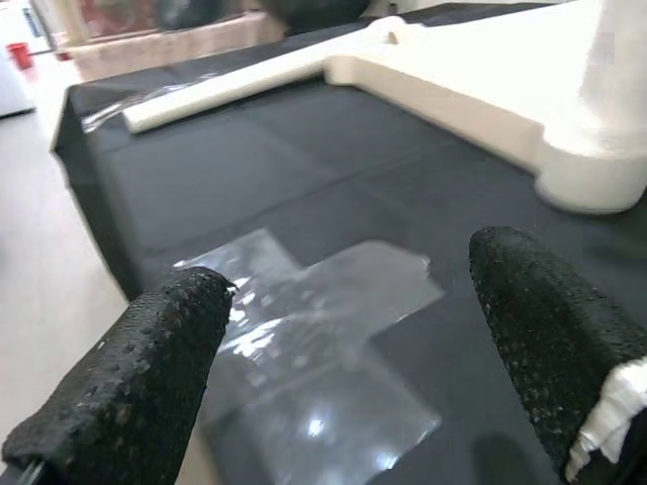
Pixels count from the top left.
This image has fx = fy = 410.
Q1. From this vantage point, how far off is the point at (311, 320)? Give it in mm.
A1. 184

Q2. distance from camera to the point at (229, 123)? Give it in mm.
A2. 412

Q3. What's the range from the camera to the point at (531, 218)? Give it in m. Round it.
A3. 0.23

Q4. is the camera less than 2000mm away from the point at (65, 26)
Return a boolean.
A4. True

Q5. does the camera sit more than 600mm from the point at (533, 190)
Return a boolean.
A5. False

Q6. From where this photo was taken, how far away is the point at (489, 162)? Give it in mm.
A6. 288

